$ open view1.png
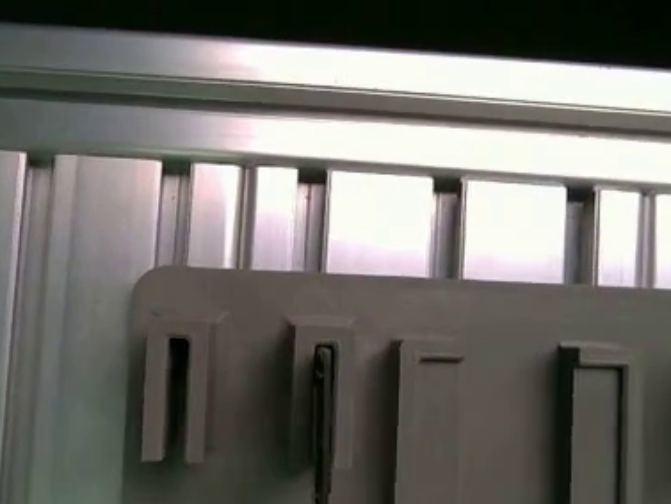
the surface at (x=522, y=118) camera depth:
0.216 m
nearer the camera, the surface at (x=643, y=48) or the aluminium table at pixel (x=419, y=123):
the aluminium table at pixel (x=419, y=123)
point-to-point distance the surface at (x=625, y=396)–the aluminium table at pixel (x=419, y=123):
0.094 m
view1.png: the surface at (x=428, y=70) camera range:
0.212 m
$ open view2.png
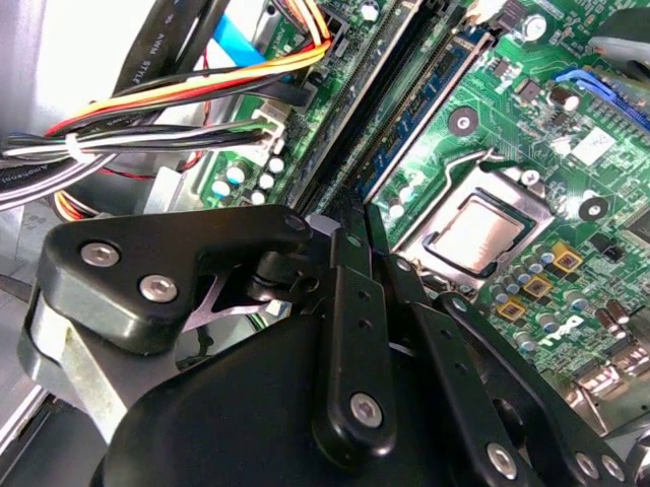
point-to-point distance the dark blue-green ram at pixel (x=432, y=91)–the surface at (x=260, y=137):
0.064 m
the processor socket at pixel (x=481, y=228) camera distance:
0.180 m
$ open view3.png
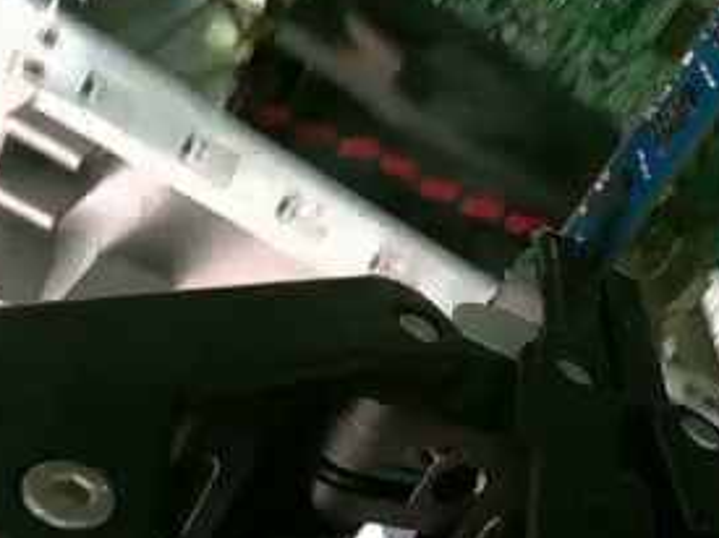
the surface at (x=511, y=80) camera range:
0.284 m
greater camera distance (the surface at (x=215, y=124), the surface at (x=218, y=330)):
the surface at (x=215, y=124)
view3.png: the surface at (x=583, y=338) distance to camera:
0.140 m
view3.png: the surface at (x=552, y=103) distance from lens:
0.285 m
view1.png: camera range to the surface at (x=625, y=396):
0.191 m
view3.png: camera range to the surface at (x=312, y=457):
0.111 m
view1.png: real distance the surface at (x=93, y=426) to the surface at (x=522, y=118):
0.153 m
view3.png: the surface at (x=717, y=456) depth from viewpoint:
0.120 m
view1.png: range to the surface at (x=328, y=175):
0.207 m
